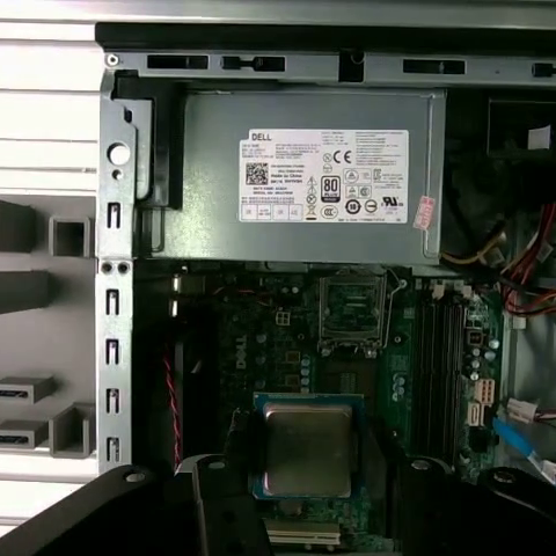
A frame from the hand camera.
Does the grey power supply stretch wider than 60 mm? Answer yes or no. yes
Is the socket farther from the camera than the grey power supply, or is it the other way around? the socket
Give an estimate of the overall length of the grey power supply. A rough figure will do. approx. 118 mm
